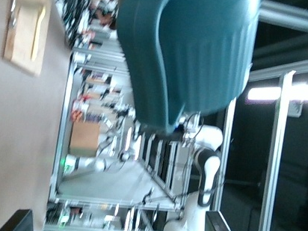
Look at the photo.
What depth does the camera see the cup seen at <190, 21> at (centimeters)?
16.1 cm
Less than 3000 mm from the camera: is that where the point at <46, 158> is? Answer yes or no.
yes
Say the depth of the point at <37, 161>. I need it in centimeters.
122.6 cm
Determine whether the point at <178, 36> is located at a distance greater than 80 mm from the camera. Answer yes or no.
yes
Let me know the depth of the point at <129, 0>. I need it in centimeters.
15.0 cm
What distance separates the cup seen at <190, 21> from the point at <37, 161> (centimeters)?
121.3 cm
